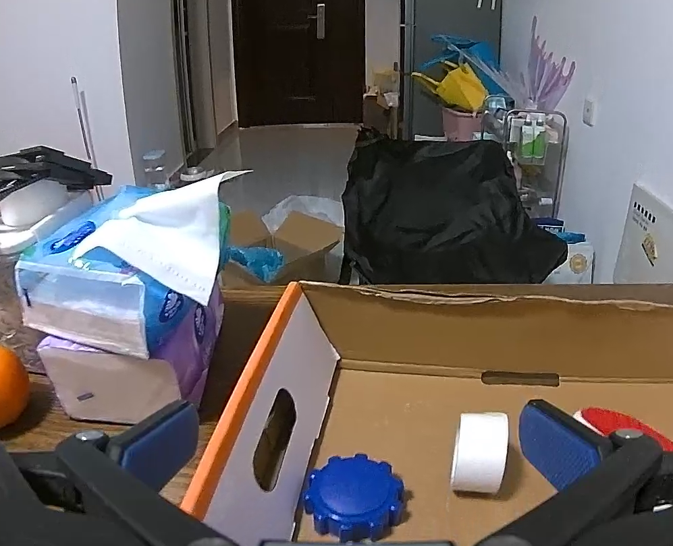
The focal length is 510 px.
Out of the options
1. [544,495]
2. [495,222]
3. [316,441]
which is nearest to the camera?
[544,495]

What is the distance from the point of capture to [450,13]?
2478 millimetres

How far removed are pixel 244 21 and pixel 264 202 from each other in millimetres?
2254

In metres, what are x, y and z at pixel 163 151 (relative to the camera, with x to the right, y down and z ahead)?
(-1.023, -0.715, 2.795)

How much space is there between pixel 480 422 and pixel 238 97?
4.544m

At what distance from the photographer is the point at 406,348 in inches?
13.77

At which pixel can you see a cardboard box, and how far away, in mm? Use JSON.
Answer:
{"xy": [498, 330], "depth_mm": 331}

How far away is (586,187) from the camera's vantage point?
1.594 meters

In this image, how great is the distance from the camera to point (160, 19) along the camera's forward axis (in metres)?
2.679

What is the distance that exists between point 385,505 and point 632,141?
1.417m

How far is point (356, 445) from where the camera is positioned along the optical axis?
11.75 inches

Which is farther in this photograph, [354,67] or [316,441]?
[354,67]

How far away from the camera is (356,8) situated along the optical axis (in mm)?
3977

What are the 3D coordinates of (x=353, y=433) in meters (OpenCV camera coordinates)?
(0.010, 0.101, 0.307)

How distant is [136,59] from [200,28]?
132.0 centimetres

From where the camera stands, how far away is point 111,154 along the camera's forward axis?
2.406m

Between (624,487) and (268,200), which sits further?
(268,200)

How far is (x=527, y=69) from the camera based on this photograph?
83.11 inches

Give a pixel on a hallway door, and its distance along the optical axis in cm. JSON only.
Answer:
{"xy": [299, 13], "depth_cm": 400.4}
